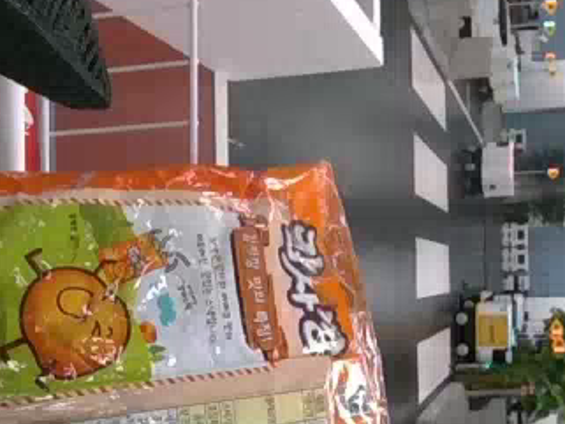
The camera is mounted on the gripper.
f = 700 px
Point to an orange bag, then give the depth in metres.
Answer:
(196, 356), 0.24 m
